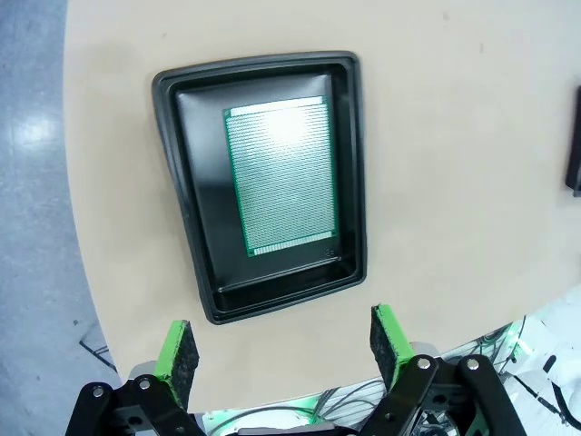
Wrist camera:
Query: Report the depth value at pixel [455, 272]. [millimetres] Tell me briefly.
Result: Looks like 357 mm.
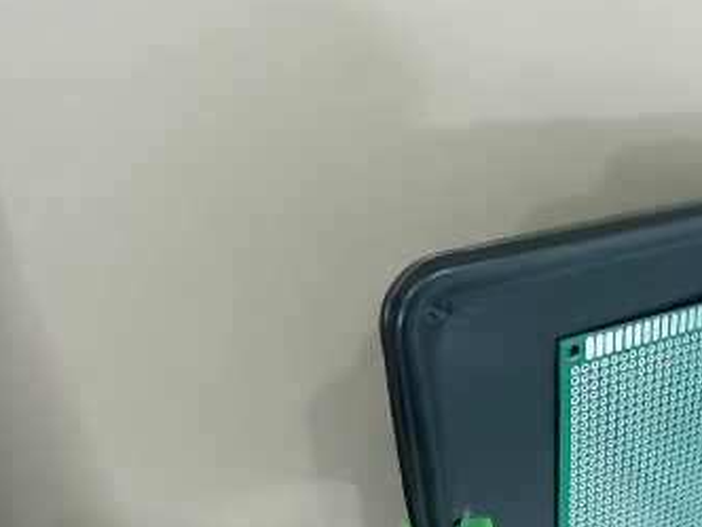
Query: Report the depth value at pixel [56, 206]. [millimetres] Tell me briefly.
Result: Looks like 153 mm.
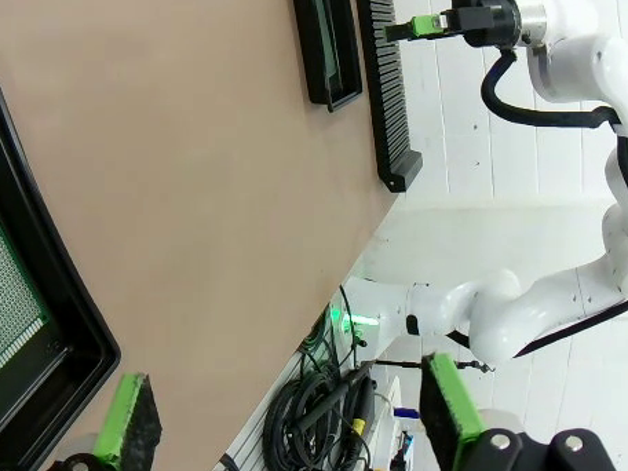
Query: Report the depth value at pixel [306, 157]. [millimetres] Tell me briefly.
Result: Looks like 577 mm.
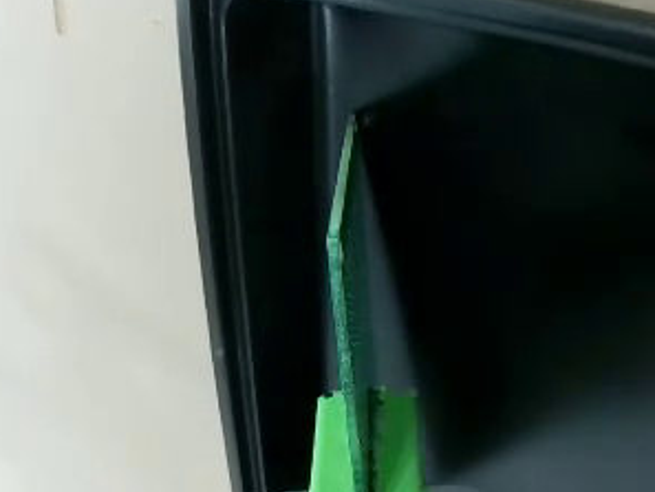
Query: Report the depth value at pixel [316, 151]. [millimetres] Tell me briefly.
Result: Looks like 174 mm.
